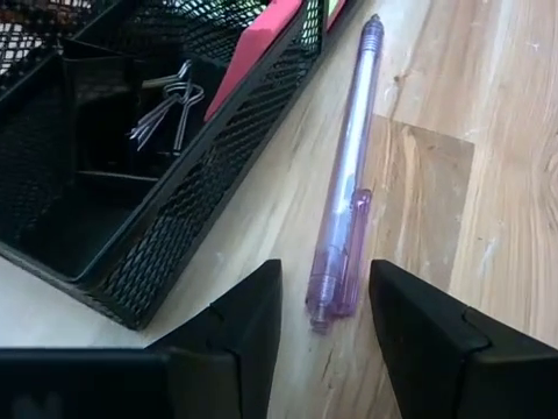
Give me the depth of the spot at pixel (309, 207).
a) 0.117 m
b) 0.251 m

a

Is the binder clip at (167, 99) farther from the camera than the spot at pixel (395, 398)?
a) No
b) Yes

b

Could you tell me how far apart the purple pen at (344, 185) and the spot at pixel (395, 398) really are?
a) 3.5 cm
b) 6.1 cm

b

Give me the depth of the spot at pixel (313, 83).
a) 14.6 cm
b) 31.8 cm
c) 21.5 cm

a

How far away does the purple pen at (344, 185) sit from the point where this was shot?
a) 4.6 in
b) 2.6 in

a

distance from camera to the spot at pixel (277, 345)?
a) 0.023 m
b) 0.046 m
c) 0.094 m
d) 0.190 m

c

